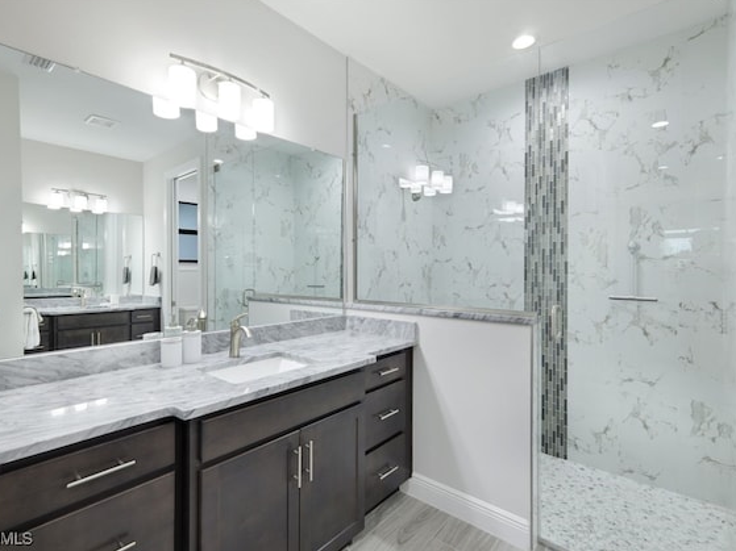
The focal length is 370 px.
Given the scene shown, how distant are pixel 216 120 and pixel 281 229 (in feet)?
2.34

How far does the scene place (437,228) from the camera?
2672 mm

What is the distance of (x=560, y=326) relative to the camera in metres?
2.28

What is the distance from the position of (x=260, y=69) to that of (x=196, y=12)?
14.7 inches

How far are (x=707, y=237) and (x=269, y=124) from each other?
2.50m

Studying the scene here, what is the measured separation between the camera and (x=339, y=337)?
7.46 feet

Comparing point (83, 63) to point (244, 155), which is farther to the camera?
point (244, 155)

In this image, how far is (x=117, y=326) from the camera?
4.98ft

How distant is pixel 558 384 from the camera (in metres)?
2.51

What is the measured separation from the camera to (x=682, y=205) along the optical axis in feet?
6.99

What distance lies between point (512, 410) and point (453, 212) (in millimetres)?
1313

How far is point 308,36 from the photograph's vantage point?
2.21 metres

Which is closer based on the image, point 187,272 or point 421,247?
point 187,272

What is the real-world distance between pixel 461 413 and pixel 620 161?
71.5 inches

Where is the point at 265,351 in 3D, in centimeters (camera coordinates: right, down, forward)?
(-52, 39, 186)

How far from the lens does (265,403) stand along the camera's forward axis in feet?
4.30

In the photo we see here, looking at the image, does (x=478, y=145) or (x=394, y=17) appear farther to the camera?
(x=478, y=145)

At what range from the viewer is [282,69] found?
6.82 ft

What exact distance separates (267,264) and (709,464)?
2.75 m

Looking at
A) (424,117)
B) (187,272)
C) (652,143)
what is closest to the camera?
(187,272)

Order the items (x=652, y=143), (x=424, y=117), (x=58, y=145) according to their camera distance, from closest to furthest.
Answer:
(x=58, y=145)
(x=652, y=143)
(x=424, y=117)

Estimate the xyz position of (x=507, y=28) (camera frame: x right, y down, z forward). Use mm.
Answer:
(784, -1396, 2088)

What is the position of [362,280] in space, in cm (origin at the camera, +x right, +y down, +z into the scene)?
(-4, 4, 257)
